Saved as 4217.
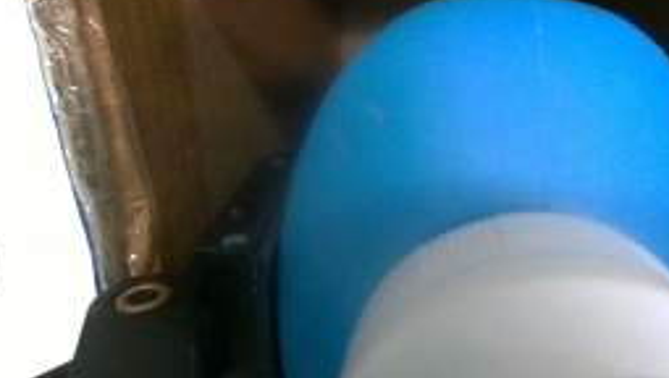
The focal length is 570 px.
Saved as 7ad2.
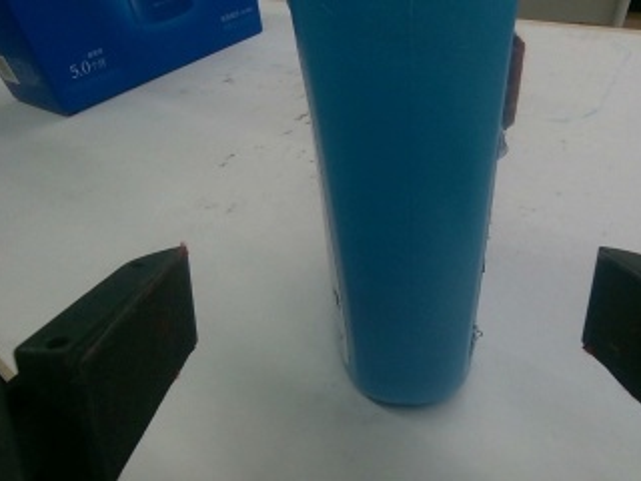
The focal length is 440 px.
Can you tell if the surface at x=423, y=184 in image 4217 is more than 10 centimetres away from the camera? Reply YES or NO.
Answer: NO.
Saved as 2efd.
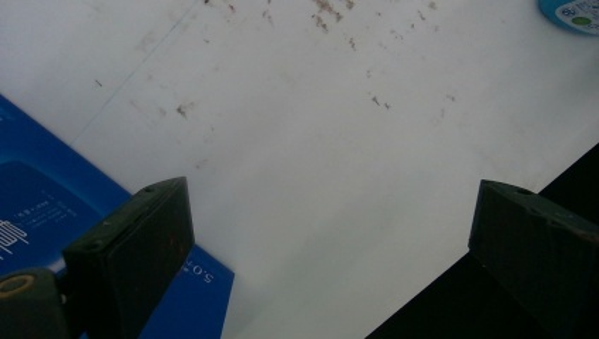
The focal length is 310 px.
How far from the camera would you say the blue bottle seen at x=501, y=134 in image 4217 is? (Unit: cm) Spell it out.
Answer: Seven centimetres.
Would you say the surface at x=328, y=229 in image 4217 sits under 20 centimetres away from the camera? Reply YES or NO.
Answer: YES.
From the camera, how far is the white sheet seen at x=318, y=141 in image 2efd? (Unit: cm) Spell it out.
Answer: Twenty-seven centimetres.
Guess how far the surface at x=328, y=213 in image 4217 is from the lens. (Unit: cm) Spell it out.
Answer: Eight centimetres.
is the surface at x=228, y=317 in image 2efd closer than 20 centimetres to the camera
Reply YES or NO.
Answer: NO.
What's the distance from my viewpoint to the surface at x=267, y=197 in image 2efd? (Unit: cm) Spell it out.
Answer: Twenty-seven centimetres.
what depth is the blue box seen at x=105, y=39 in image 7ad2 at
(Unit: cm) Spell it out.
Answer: Forty-nine centimetres.
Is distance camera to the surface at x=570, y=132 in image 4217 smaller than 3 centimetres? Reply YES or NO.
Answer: NO.
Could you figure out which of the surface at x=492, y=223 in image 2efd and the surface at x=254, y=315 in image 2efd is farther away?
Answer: The surface at x=254, y=315 in image 2efd.
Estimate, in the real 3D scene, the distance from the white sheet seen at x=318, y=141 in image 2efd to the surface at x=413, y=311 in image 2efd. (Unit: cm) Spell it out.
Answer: Twenty-one centimetres.
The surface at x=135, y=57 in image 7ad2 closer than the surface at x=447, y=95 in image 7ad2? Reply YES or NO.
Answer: NO.
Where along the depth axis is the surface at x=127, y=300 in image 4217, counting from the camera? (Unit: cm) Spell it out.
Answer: Eight centimetres.
